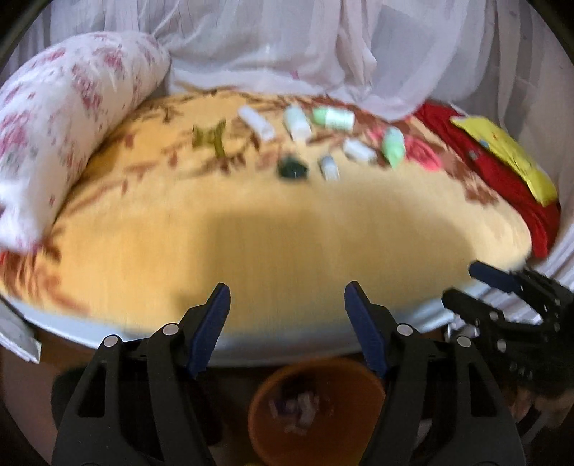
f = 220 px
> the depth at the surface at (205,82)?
517 millimetres
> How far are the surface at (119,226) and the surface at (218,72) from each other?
591 millimetres
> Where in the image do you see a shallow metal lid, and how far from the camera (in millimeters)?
not in this picture
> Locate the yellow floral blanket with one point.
(287,233)
